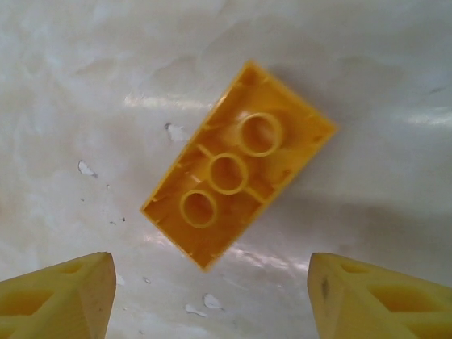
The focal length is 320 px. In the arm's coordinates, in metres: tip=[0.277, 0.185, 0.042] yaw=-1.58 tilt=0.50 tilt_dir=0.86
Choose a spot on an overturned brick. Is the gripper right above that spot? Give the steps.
Overturned brick: at (238, 165)
Where the gripper would land: (225, 251)
Error right in the picture ≈ 0.004 m
Error up in the picture ≈ 0.029 m
Picture right, in the arm's axes = (cos(yaw), sin(yaw)) = (cos(-1.58), sin(-1.58)) = (-0.009, -1.000)
Picture up, in the arm's axes = (-sin(yaw), cos(yaw)) = (1.000, -0.009)
Move = error right × picture right + error up × picture up = 0.004 × (-0.009, -1.000) + 0.029 × (1.000, -0.009) = (0.029, -0.004) m
New position = tip + move = (0.277, 0.185) + (0.029, -0.004) = (0.306, 0.181) m
Distance to move = √(0.029² + (-0.004)²) = 0.029 m
Lined up (within 0.02 m)? 0.029 ≥ 0.02, so no
